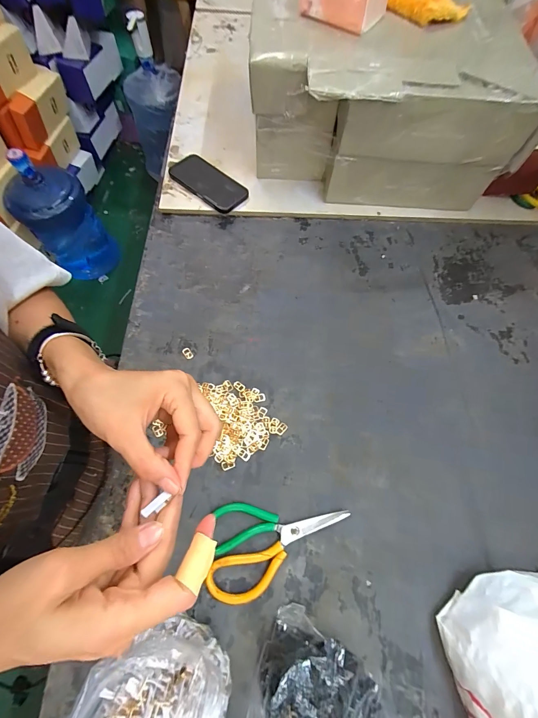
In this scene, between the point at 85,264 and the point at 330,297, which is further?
the point at 85,264

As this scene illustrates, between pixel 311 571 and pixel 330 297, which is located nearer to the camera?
pixel 311 571

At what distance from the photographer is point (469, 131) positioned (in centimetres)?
47.6

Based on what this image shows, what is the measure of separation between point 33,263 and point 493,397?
25.60 inches

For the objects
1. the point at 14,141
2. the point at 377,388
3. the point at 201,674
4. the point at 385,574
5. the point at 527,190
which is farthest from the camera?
the point at 14,141

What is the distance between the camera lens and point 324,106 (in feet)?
1.64

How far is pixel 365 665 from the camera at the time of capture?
0.34 metres

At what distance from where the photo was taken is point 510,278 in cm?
56.4

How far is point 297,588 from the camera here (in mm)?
376

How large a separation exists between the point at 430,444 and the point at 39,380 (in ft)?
1.69

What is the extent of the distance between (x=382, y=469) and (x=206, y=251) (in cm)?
49.0

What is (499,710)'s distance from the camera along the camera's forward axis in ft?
0.99

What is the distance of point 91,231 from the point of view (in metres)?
1.34

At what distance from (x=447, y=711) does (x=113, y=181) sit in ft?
7.12

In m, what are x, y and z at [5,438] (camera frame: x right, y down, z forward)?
(-0.214, 0.064, 0.241)

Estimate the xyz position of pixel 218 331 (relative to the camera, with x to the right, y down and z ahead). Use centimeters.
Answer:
(-8.6, -4.7, 50.9)

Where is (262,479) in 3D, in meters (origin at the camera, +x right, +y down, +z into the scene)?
(-0.010, 0.172, 0.423)

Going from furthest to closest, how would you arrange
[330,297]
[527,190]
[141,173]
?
[141,173] → [527,190] → [330,297]

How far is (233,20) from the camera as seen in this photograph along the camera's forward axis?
923 millimetres

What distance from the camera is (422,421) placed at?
1.542ft

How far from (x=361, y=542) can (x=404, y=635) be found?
0.11 meters

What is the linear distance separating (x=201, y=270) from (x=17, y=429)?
39.1 centimetres

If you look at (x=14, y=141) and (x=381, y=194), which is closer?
(x=381, y=194)
